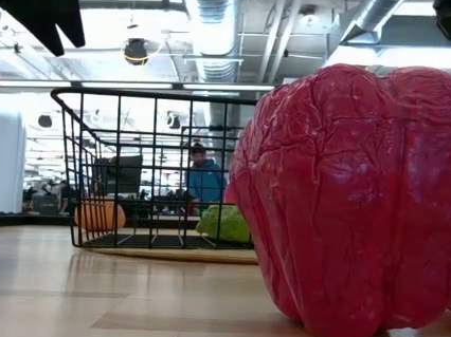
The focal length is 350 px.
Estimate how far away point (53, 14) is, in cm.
34.7
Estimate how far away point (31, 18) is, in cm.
40.0
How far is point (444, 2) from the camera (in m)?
0.400
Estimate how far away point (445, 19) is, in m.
0.414
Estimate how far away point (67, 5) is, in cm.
35.5
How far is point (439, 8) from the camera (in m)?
0.415
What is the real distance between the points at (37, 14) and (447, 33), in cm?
49.8
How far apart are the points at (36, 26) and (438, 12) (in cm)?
47.9
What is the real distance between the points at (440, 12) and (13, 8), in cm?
49.7
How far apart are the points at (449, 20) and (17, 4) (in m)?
0.505
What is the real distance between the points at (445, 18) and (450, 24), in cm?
1.4
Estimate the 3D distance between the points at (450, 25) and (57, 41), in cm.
47.8
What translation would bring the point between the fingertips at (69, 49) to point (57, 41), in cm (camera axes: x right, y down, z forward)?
-2.2, -1.6, 1.8
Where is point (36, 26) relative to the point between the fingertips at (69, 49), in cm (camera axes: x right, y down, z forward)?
-4.0, -2.7, 0.3
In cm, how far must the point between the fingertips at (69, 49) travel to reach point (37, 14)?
5.8
